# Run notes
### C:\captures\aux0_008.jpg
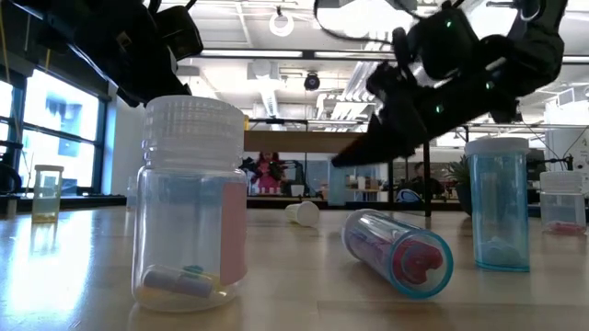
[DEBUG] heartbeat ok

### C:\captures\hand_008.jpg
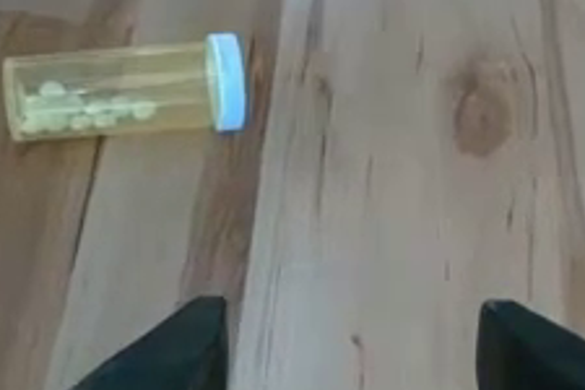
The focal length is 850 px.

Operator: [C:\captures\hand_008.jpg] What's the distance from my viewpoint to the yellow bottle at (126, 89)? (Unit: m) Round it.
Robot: approximately 0.24 meters
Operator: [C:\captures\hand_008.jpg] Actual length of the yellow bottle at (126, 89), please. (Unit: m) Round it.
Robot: approximately 0.07 meters
